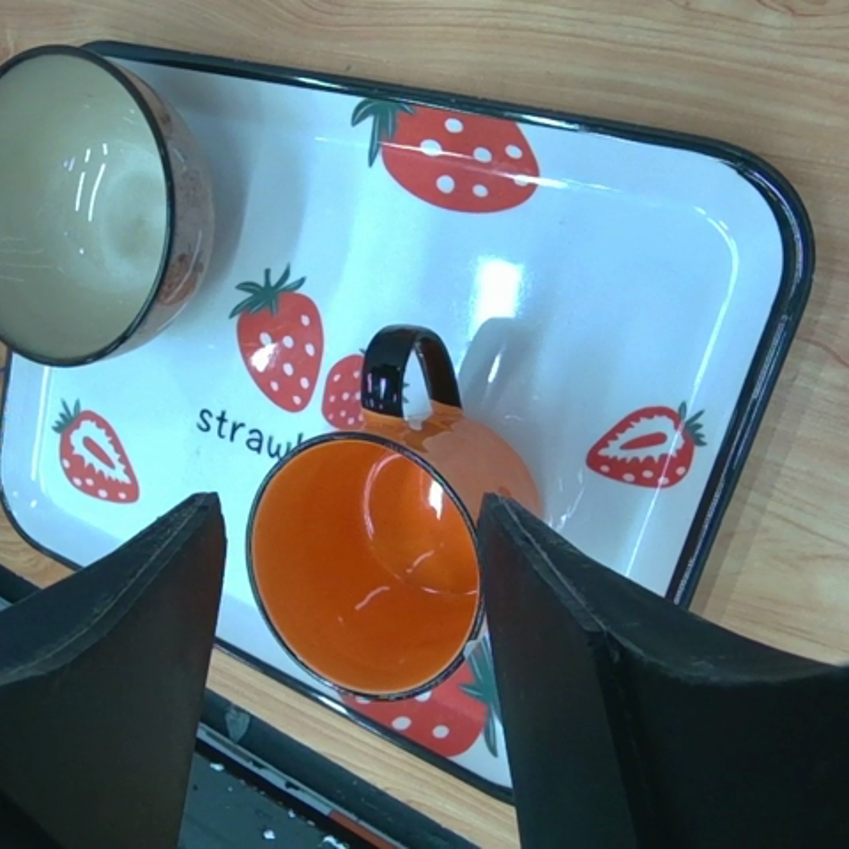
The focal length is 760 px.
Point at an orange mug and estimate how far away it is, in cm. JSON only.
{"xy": [368, 499], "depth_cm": 32.7}
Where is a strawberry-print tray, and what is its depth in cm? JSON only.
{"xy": [588, 243], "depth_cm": 28.3}
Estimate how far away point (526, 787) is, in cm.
10.4
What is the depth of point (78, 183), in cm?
35.9
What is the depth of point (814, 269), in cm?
25.6
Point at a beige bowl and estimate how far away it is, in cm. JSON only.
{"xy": [80, 207], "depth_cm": 36.4}
